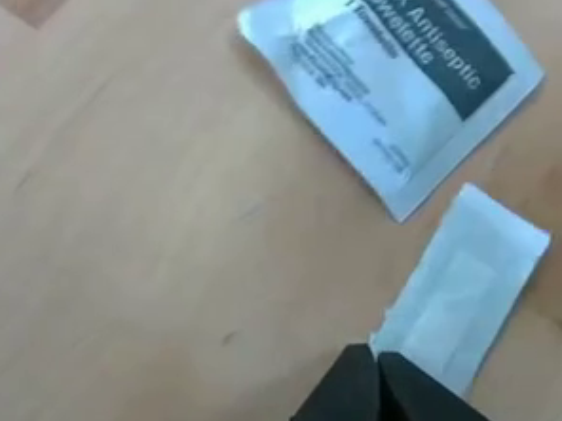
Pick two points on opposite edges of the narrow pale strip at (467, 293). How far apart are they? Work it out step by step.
True span ≈ 2.1 cm
Endpoints: (418, 266), (508, 316)
Span in pixels = √((508 − 418)² + (316 − 266)²) = 103 px
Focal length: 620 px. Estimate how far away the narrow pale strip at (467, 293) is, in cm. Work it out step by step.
Depth = focal length × true span / span in pixels = 620 × 2.1 / 103 = 12.6 cm
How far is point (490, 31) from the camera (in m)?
0.14
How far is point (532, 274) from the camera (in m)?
0.13
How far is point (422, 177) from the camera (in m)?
0.13
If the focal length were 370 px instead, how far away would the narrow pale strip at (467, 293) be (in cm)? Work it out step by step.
Depth = focal length × true span / span in pixels = 370 × 2.1 / 103 = 7.5 cm
